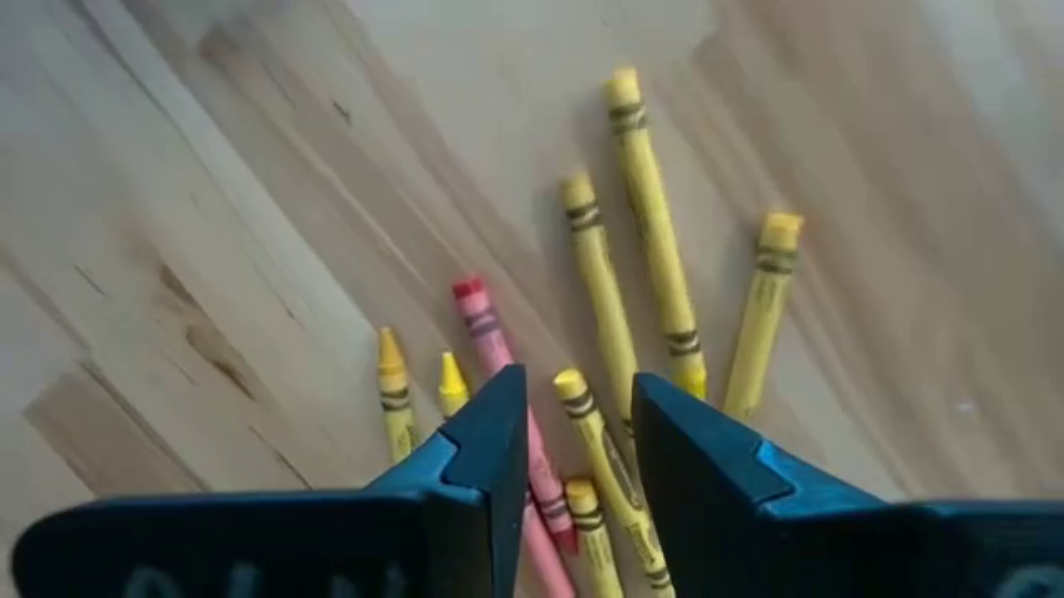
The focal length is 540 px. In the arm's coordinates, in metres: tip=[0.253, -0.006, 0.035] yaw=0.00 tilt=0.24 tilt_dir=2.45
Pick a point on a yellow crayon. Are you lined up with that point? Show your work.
Yellow crayon: at (777, 243)
Spot straight below the gripper: (608, 332)
Error right in the image ≈ 0.043 m
Error up in the image ≈ 0.026 m
Image right, in the arm's axes = (cos(yaw), sin(yaw)) = (cos(0.00), sin(0.00)) = (1.000, 0.000)
Image up, in the arm's axes = (-sin(yaw), cos(yaw)) = (0.000, 1.000)
Move = error right · image right + error up · image up = 0.043 · (1.000, 0.000) + 0.026 · (0.000, 1.000) = (0.043, 0.026) m
Target = tip + move = (0.253, -0.006) + (0.043, 0.026) = (0.296, 0.020) m
Length of the move = √(0.043² + 0.026²) = 0.050 m
Lined up (within 0.02 m)? 0.050 ≥ 0.02, so no
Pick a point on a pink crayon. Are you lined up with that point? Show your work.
Pink crayon: at (471, 293)
Spot straight below the gripper: (608, 332)
Error right in the image ≈ -0.040 m
Error up in the image ≈ 0.010 m
Image right, in the arm's axes = (cos(yaw), sin(yaw)) = (cos(0.00), sin(0.00)) = (1.000, 0.000)
Image up, in the arm's axes = (-sin(yaw), cos(yaw)) = (0.000, 1.000)
Move = error right · image right + error up · image up = -0.040 · (1.000, 0.000) + 0.010 · (0.000, 1.000) = (-0.040, 0.010) m
Target = tip + move = (0.253, -0.006) + (-0.040, 0.010) = (0.213, 0.004) m
Length of the move = √((-0.040)² + 0.010²) = 0.041 m
Lined up (within 0.02 m)? 0.041 ≥ 0.02, so no
